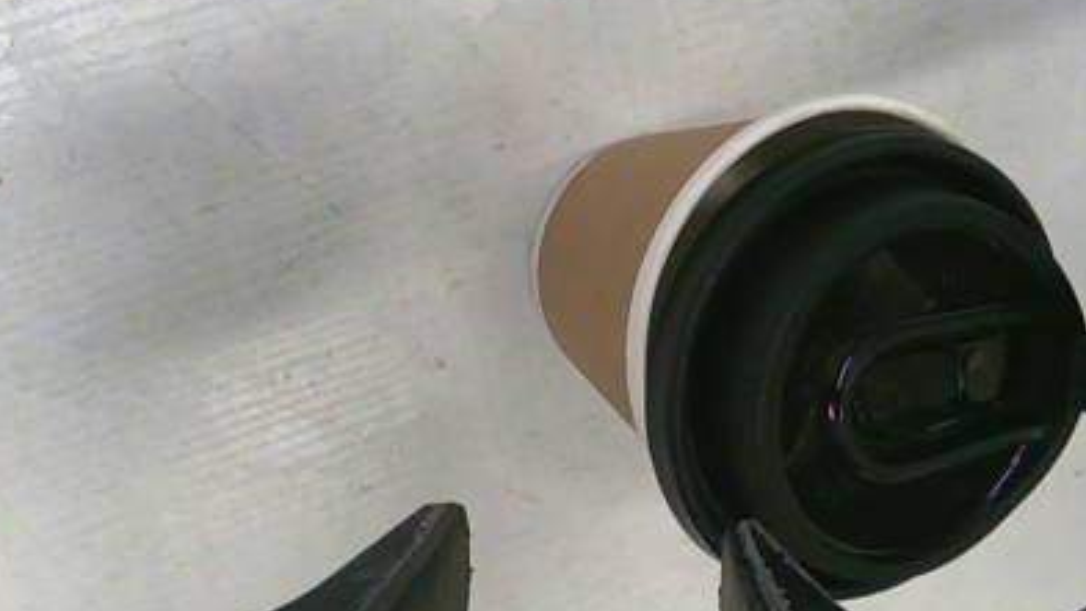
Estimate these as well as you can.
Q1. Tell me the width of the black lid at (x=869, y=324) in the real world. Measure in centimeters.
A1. That'd be about 7.9 centimeters.

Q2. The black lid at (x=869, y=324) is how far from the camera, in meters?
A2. It's roughly 0.186 meters from the lens.

